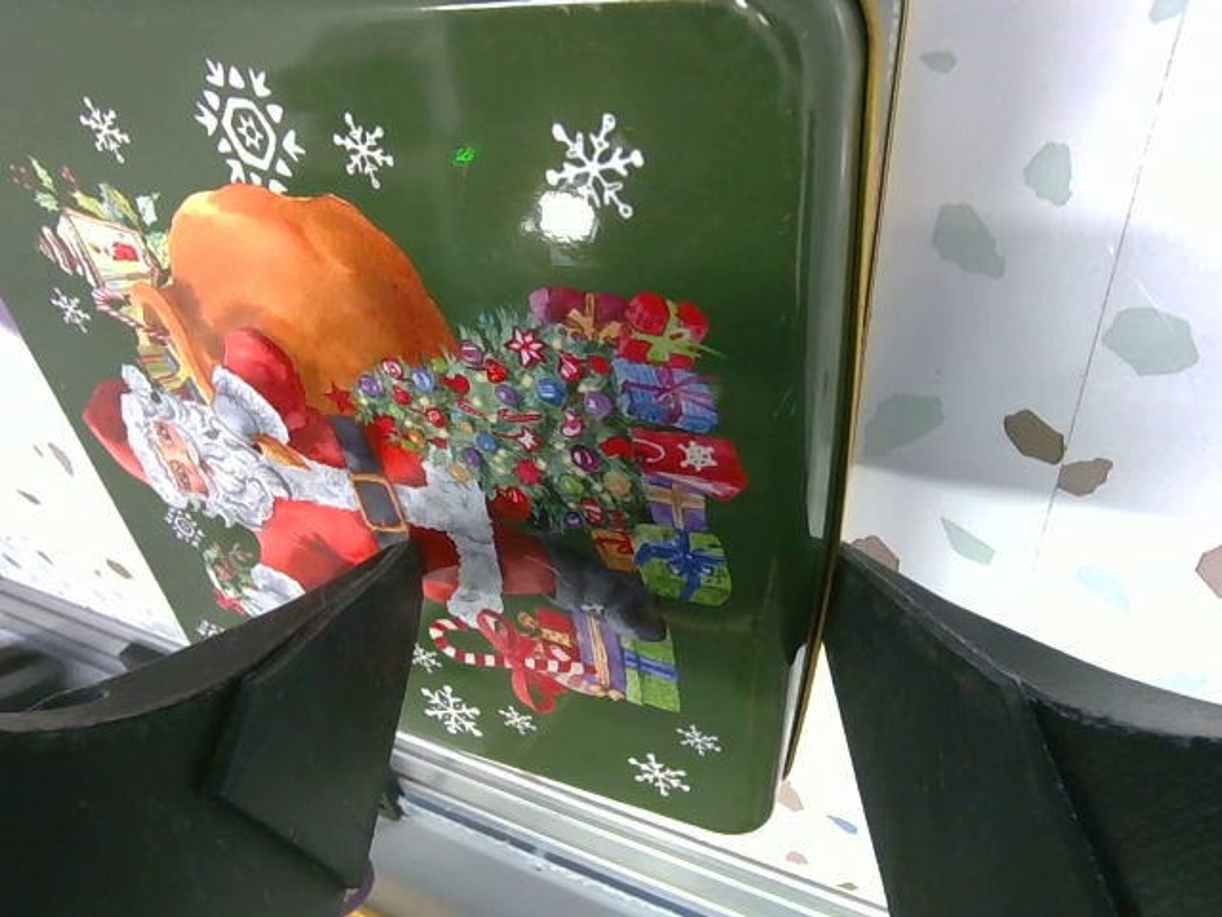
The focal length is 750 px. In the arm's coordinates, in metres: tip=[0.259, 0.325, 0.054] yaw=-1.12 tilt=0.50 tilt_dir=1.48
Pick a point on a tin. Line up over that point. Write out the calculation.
Tin: at (480, 287)
Spot straight below the gripper: (619, 560)
Gap right in the image ≈ -0.012 m
Gap up in the image ≈ 0.061 m
Image right, in the arm's axes = (cos(yaw), sin(yaw)) = (cos(-1.12), sin(-1.12)) = (0.436, -0.900)
Image up, in the arm's axes = (-sin(yaw), cos(yaw)) = (0.900, 0.436)
Move = gap right * image right + gap up * image up = -0.012 * (0.436, -0.900) + 0.061 * (0.900, 0.436) = (0.050, 0.037) m
Target = tip + move = (0.259, 0.325) + (0.050, 0.037) = (0.309, 0.362) m
Length of the move = sqrt(0.050^2 + 0.037^2) = 0.062 m
Lined up before moving (within 0.02 m)? 0.062 >= 0.02, so no
